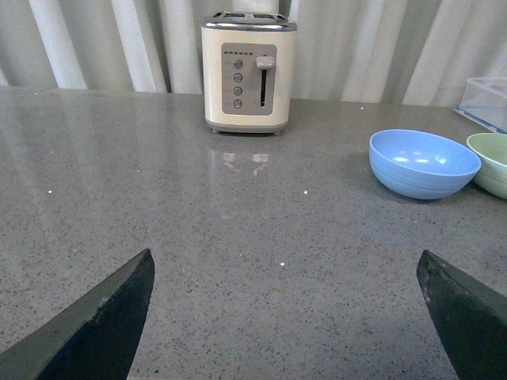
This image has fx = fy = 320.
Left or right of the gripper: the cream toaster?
It's left for the cream toaster.

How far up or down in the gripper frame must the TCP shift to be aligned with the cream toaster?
Target offset 2.4 cm up.

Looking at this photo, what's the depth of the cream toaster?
I'd estimate 47.2 cm.

